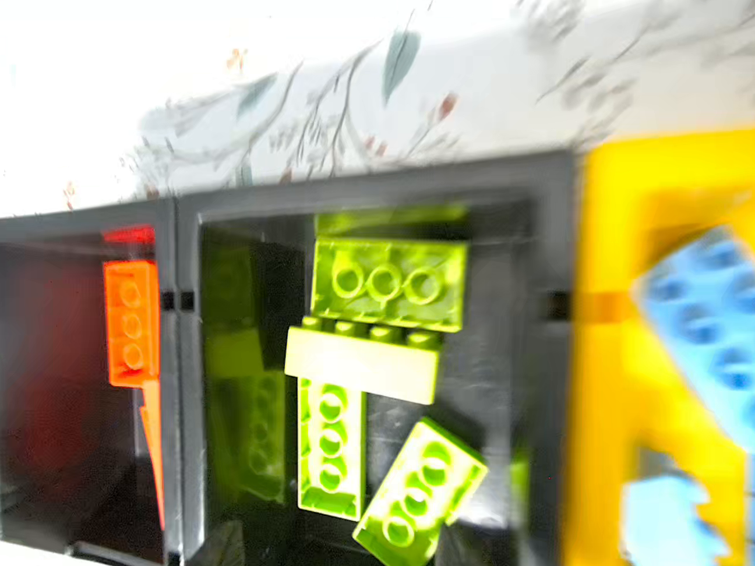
Actual length of the green brick at (436, 474), please. Use mm.
Answer:
67 mm.
Give me the depth of the green brick at (436, 474). Use mm.
Answer:
170 mm.
